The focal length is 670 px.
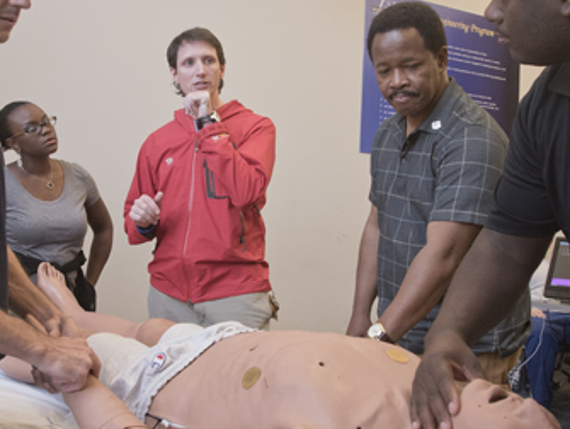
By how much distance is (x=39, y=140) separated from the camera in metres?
2.91

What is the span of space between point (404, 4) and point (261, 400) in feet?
4.32

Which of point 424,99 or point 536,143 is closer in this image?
point 536,143

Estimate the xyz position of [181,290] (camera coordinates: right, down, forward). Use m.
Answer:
(-0.41, 0.30, 2.64)

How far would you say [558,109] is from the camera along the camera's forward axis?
1.32m

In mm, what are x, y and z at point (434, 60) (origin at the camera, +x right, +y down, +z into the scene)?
(453, -465, 2045)

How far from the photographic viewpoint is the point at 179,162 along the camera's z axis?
8.96 feet

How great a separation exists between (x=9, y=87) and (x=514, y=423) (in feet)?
9.71

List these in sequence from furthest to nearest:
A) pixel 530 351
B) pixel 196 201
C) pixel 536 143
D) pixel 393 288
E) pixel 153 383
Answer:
pixel 530 351, pixel 196 201, pixel 393 288, pixel 153 383, pixel 536 143

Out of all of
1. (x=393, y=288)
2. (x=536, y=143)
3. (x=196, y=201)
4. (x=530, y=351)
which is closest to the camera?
(x=536, y=143)

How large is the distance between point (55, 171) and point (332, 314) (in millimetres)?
2375

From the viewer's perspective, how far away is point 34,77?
11.1 feet

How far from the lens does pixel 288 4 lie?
14.5 ft

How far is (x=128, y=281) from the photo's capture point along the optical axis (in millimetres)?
3754

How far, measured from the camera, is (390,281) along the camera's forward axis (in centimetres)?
215

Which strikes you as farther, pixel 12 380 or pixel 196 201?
pixel 196 201

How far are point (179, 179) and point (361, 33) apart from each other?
2.56 meters

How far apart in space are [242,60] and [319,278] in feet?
5.13

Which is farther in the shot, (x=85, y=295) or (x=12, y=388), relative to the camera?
(x=85, y=295)

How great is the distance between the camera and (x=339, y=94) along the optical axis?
15.5 feet

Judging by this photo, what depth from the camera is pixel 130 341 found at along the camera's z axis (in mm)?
2079

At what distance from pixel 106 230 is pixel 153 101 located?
2.99 ft

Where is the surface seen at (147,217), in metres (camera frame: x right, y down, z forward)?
(-0.54, 0.01, 2.62)
